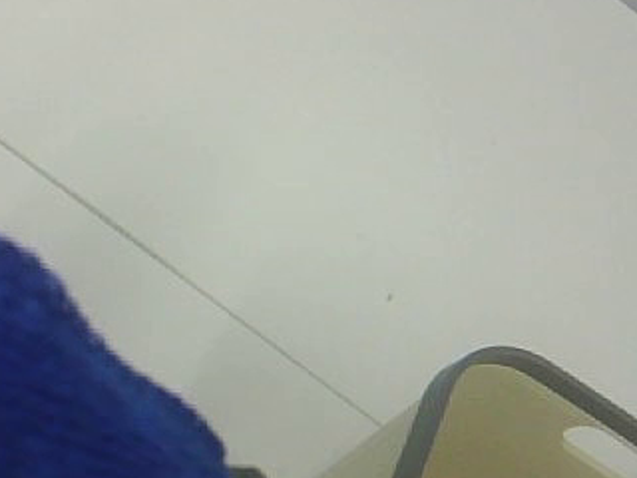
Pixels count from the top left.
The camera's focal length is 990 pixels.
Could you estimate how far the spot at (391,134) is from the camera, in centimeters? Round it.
Approximately 81 cm.
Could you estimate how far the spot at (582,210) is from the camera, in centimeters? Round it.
Approximately 87 cm.
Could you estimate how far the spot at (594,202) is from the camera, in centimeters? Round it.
Approximately 88 cm.
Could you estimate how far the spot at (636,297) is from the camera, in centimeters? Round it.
Approximately 85 cm.
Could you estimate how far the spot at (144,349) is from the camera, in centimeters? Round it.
Approximately 62 cm.
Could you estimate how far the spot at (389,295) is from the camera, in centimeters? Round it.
Approximately 73 cm.
